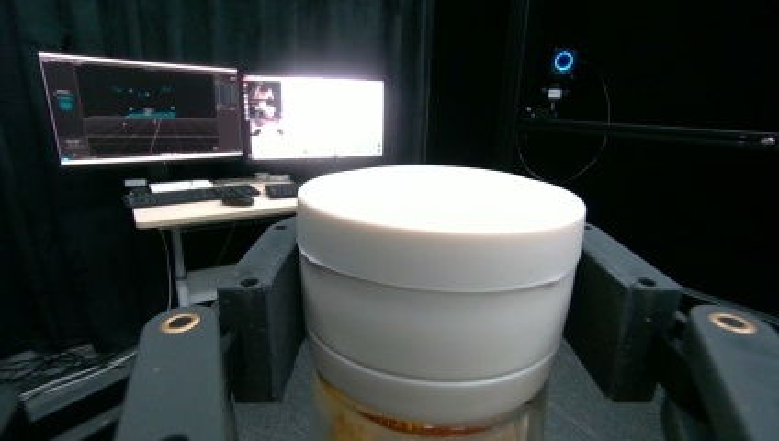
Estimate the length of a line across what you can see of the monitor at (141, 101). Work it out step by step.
Actual span ≈ 38.3 cm
Edges: (141, 61), (141, 164)
Span in the image = 164 − 61 = 103 px
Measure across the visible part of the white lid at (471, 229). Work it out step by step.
Actual span ≈ 5.2 cm
Edges: (298, 217), (580, 238)
Span in the image = √((580 − 298)² + (238 − 217)²) = 283 px
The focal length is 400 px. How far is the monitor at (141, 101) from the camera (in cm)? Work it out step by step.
Depth = focal length × actual span ÷ span in the image = 400 × 38.3 ÷ 103 = 148.7 cm
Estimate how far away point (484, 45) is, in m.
1.341
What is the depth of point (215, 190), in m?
1.493
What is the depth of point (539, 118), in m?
1.292
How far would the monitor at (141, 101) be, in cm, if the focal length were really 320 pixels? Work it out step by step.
Depth = focal length × actual span ÷ span in the image = 320 × 38.3 ÷ 103 = 119.0 cm
